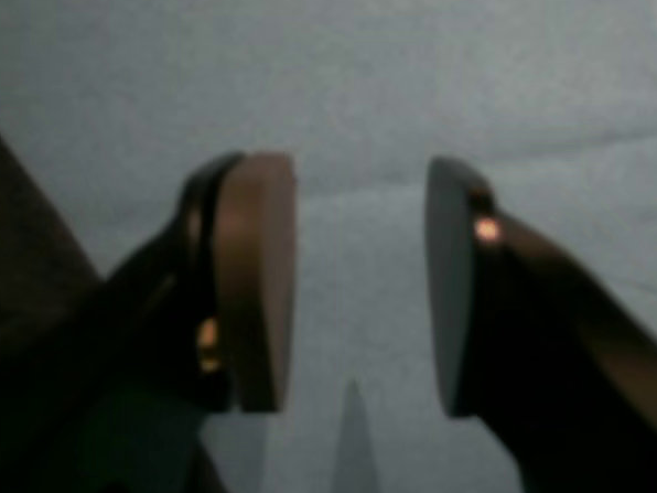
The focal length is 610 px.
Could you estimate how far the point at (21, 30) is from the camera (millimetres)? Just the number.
178

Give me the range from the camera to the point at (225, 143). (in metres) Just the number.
0.188

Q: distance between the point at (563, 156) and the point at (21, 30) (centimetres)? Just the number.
18.1

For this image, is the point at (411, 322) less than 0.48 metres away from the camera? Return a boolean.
True

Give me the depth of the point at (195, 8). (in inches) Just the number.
7.5

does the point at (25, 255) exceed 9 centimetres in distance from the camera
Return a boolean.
True

